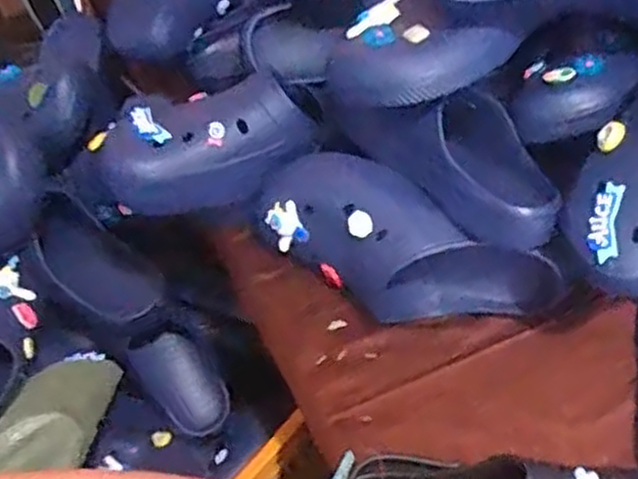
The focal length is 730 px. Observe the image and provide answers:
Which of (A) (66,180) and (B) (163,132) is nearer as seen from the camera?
(B) (163,132)

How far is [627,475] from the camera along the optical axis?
1.761 ft

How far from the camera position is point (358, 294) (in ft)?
2.250

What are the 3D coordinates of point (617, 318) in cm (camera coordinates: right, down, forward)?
(28.3, 7.5, 66.5)

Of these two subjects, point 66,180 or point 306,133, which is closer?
point 306,133

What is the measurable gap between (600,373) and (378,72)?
33.6cm

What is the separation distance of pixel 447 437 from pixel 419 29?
0.350 m

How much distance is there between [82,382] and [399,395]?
368 millimetres

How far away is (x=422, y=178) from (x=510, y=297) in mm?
148

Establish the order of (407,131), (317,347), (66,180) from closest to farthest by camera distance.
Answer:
(407,131) → (317,347) → (66,180)

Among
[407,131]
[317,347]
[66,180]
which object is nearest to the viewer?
[407,131]

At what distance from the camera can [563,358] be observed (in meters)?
0.661

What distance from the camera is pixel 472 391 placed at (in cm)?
65.7

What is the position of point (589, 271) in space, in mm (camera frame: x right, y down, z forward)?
(209, 25, 546)

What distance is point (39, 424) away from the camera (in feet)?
2.353

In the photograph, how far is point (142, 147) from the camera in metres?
0.698

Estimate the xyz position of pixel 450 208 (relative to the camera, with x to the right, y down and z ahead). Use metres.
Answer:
(0.113, -0.026, 0.619)

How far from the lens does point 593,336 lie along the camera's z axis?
66.5 cm

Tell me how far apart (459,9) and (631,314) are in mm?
321

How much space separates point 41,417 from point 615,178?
572 mm

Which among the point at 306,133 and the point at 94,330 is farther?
the point at 94,330

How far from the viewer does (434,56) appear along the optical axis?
599 millimetres

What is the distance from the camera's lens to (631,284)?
546 millimetres
